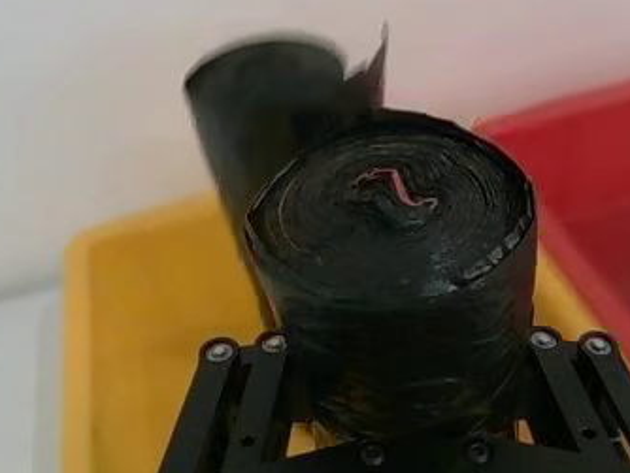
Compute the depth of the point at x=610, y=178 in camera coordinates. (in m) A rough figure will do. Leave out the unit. 0.44
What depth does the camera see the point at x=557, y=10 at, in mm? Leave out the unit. 435
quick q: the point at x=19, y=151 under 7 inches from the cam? No
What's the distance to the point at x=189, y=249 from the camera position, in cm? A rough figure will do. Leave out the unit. 38
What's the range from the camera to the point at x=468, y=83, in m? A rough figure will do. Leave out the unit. 0.46
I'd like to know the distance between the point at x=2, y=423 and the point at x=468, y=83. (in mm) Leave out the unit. 329
